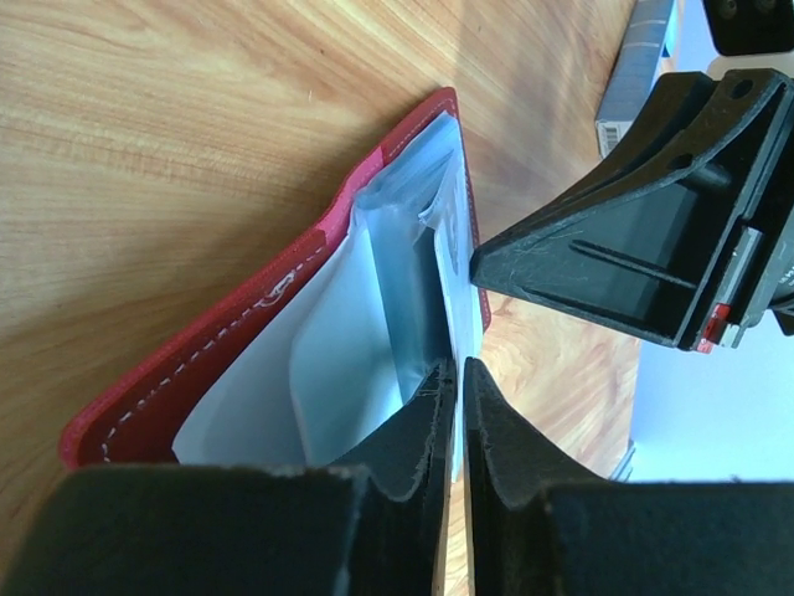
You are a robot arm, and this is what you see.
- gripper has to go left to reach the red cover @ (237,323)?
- Yes
